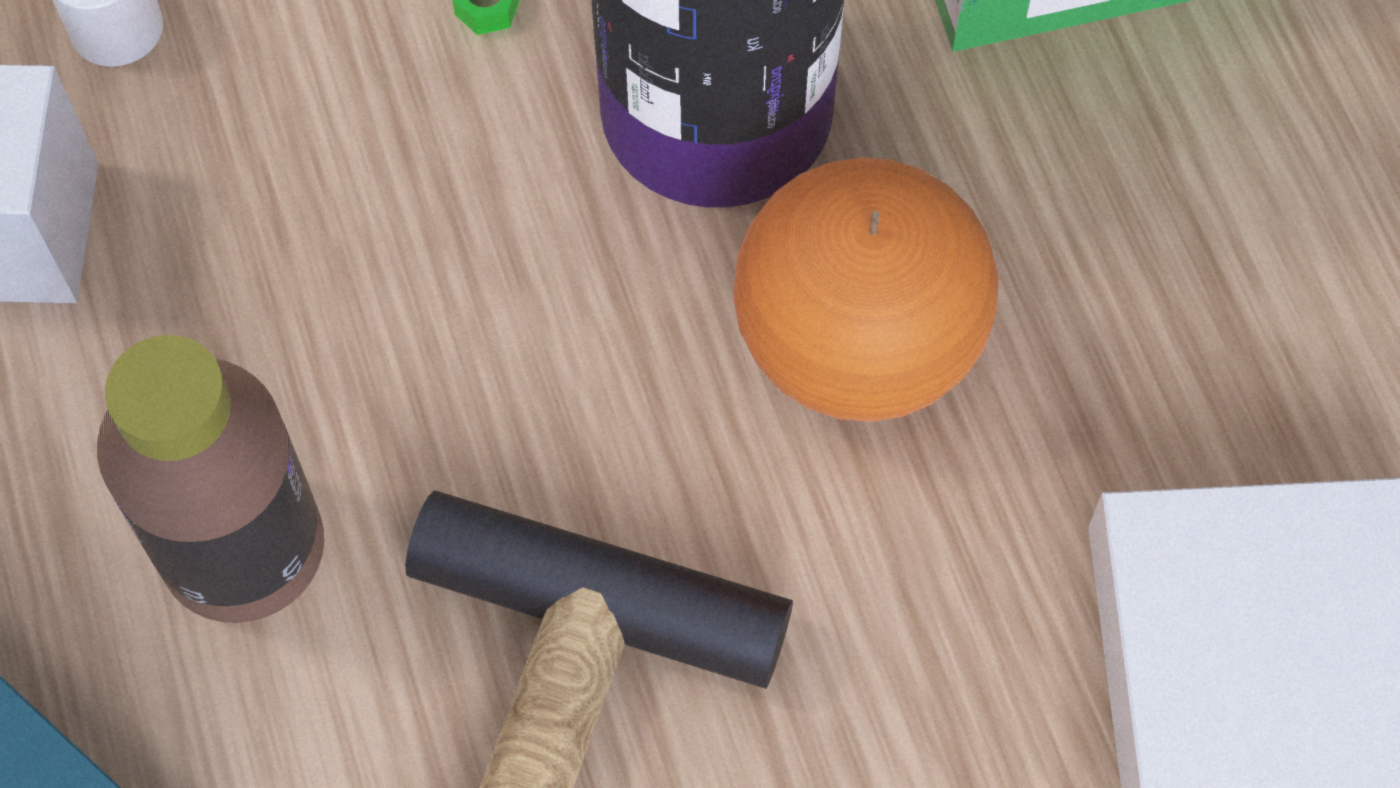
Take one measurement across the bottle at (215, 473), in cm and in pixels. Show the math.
Actual size ≈ 4.8 cm
Edges: (122, 513), (291, 441)
Apparent size = √((291 − 122)² + (513 − 441)²) = 184 px
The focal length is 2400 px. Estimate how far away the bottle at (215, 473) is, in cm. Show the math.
Depth = focal length × actual size ÷ apparent size = 2400 × 4.8 ÷ 184 = 62.6 cm
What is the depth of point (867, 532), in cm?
72.1
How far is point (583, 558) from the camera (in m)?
0.690
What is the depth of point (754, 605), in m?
0.685
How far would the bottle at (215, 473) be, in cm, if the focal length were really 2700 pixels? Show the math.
Depth = focal length × actual size ÷ apparent size = 2700 × 4.8 ÷ 184 = 70.4 cm
